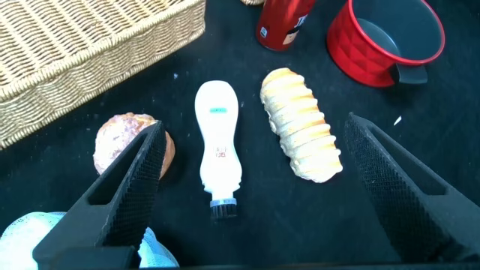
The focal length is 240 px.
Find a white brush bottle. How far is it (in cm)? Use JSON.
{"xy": [215, 98], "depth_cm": 26.6}
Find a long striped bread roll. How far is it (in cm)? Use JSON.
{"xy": [298, 124], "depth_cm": 27.4}
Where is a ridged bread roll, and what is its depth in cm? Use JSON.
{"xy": [124, 126], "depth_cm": 21.7}
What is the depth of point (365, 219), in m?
0.283
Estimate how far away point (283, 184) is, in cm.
28.0
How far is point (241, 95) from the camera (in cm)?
31.3
